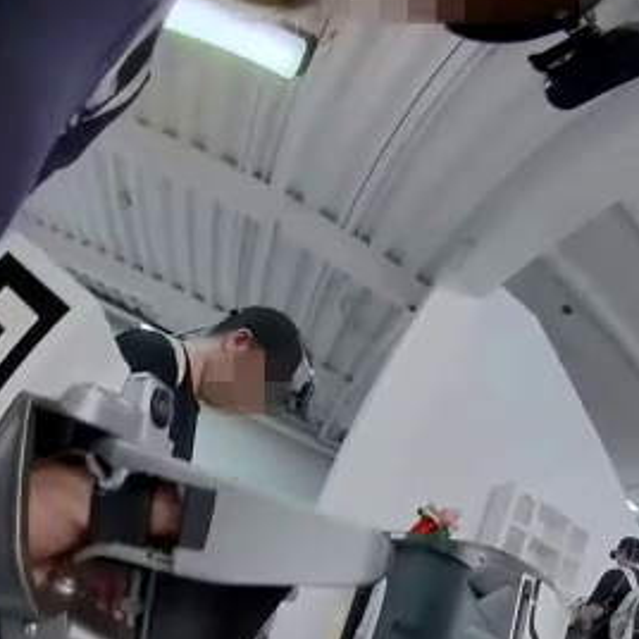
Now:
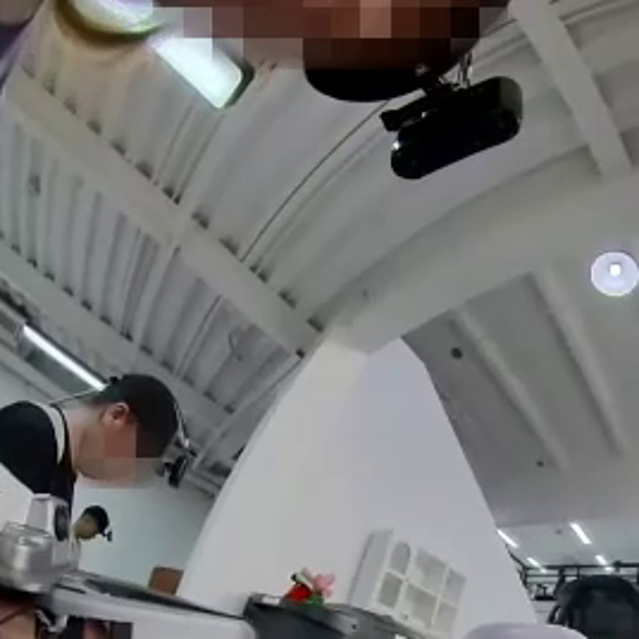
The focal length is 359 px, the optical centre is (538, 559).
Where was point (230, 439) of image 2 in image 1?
[351, 406]
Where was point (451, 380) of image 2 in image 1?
[566, 339]
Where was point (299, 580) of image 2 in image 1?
[425, 514]
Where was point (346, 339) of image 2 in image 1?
[456, 284]
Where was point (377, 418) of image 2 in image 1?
[495, 372]
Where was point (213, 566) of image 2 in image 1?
[337, 506]
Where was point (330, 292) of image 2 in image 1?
[434, 246]
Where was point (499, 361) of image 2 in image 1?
[611, 314]
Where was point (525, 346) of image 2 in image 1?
[638, 296]
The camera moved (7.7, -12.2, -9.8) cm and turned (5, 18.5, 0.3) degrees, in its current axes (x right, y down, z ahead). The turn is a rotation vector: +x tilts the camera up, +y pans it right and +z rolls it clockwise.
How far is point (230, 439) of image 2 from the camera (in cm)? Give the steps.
Same point in image 1: (351, 406)
Lens distortion: too large to triangulate
Depth by eye ≈ 250.0 cm
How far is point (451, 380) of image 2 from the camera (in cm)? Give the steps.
Same point in image 1: (566, 339)
Lens distortion: too large to triangulate
Depth by eye ≈ 552.3 cm
